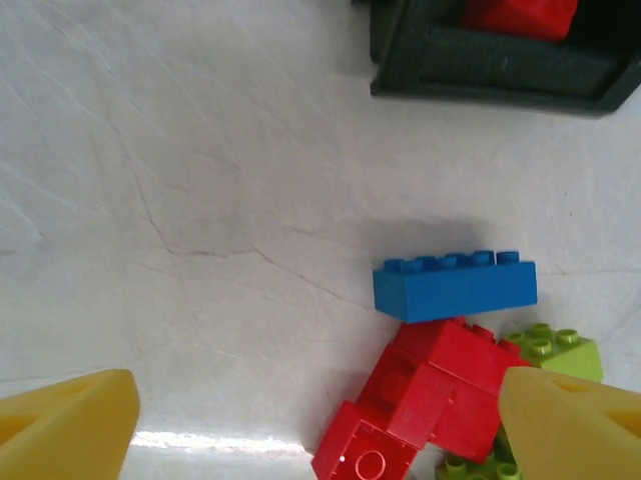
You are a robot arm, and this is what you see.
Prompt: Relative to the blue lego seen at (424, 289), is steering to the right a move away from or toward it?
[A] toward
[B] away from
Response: [A]

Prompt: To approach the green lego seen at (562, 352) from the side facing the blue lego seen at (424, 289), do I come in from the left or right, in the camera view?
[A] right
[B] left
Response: [B]

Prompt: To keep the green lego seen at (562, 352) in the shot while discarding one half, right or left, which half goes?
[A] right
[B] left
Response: [B]

